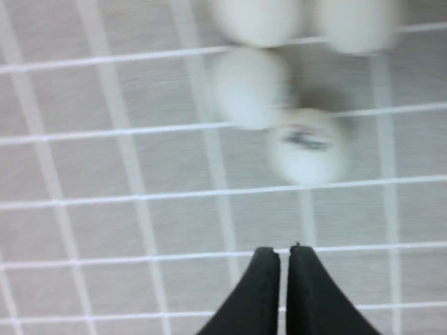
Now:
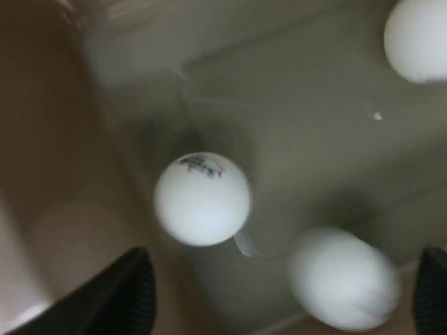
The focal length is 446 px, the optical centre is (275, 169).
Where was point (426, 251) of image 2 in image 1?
on the gripper
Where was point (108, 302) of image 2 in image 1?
on the gripper
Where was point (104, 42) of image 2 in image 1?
out of view
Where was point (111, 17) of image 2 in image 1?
out of view
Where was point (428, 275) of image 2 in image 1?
on the gripper
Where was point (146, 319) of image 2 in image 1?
on the gripper
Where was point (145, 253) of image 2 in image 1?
on the gripper
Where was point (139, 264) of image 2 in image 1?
on the gripper
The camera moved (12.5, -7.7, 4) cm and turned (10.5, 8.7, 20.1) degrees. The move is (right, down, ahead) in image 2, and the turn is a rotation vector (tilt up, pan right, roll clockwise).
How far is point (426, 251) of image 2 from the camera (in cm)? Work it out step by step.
Same point in image 1: it moves with the camera, so can't triangulate
Depth by eye ≈ 11.2 cm
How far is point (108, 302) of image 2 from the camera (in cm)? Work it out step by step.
Same point in image 1: it moves with the camera, so can't triangulate
Depth by eye ≈ 8.9 cm
